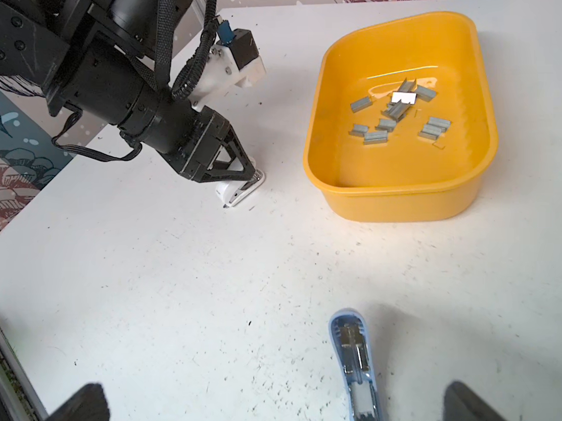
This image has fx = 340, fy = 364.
<question>the depth at the spot at pixel (x=472, y=318)? (Unit: centimetres)</question>
<answer>About 27.2 centimeters.</answer>
<question>At what distance from the camera does the worktop near (x=156, y=299) appear? (Unit: centimetres)</question>
<answer>About 38.7 centimeters.</answer>
<question>Report the depth value at the yellow tray near (x=396, y=204). (Unit: centimetres)</question>
<answer>About 30.2 centimeters.</answer>
<question>Where along the depth axis is the blue stapler near (x=364, y=404), counting from the camera? (Unit: centimetres)</question>
<answer>About 26.3 centimeters.</answer>
<question>Depth of the staples near (x=396, y=114) from the viewer? (Unit: centimetres)</question>
<answer>About 40.7 centimeters.</answer>
<question>Who's closer to the camera, the spot at pixel (x=12, y=217) or the spot at pixel (x=180, y=287)?</question>
<answer>The spot at pixel (x=180, y=287).</answer>
